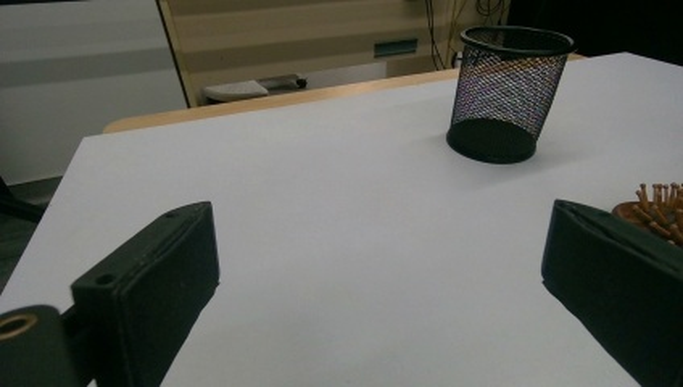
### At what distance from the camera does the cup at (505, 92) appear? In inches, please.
11.0

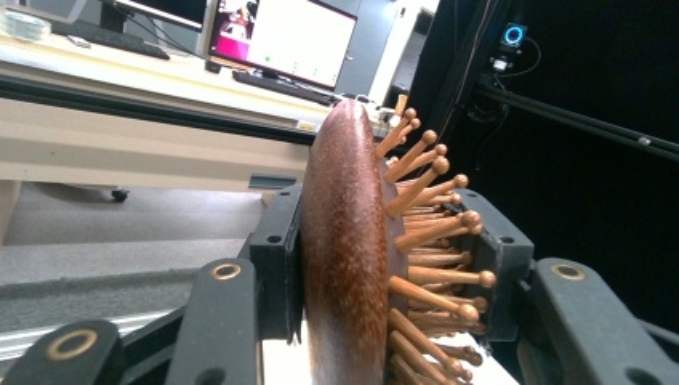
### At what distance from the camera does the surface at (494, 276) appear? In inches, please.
3.2

